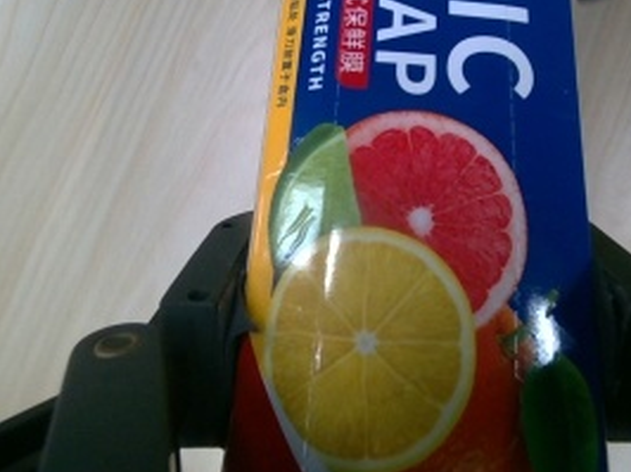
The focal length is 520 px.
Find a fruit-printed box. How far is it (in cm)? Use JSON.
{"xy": [421, 390], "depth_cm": 7.4}
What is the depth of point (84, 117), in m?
0.237
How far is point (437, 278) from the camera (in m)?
0.078
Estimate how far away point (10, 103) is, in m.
0.237
